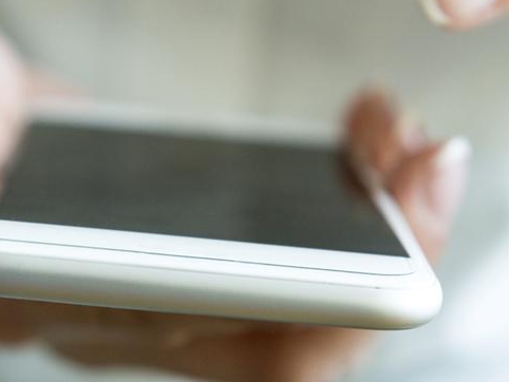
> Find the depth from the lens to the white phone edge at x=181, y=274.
15.0 centimeters.
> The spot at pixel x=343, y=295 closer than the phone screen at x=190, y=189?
Yes.
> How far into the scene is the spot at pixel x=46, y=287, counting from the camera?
15.0 centimeters.
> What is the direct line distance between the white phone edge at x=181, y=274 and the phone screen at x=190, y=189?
4.6 centimeters.
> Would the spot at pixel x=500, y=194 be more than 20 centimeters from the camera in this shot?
Yes.
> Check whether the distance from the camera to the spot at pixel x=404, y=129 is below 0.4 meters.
Yes.
